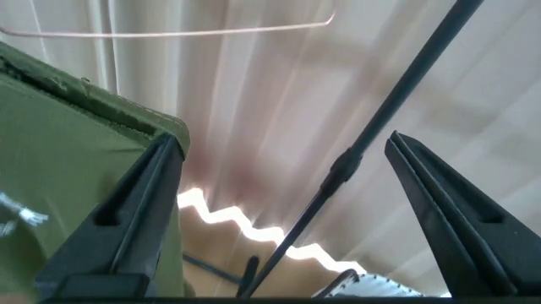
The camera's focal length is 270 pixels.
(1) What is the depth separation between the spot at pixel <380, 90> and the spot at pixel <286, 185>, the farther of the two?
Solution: 30.3 centimeters more distance.
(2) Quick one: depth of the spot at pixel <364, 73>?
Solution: About 59.3 centimeters.
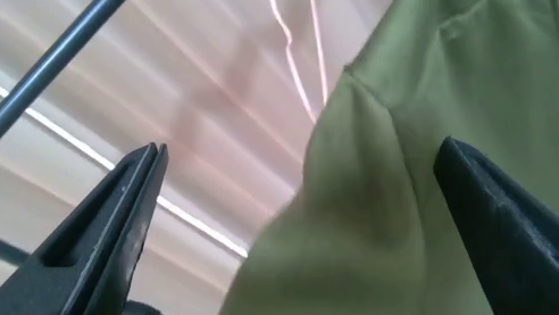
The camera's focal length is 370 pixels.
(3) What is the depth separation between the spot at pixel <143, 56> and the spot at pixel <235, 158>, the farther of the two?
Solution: 14.2 centimeters more distance.
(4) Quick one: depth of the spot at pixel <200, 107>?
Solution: About 78.1 centimeters.
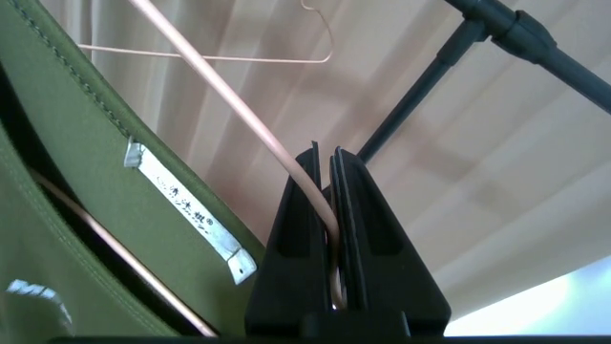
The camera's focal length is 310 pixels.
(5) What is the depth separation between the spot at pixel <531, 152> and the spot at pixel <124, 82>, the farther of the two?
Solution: 14.5 centimeters more distance.
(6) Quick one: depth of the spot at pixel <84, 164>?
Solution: About 13.5 centimeters.
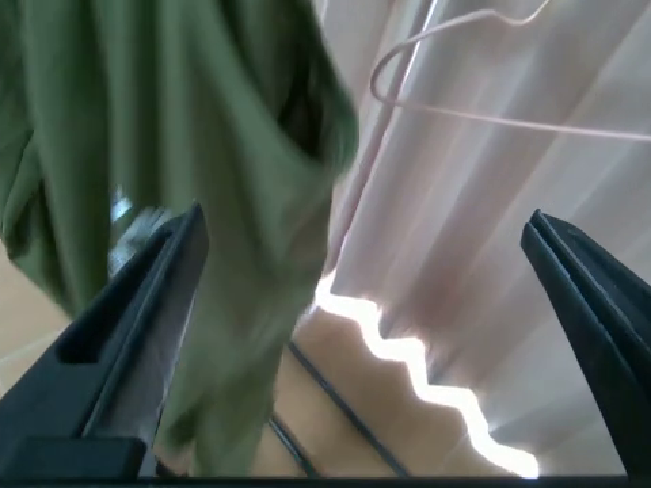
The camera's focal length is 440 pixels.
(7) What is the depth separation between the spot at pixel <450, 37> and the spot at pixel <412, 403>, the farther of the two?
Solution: 37.1 centimeters more distance.
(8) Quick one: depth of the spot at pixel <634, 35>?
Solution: About 53.2 centimeters.
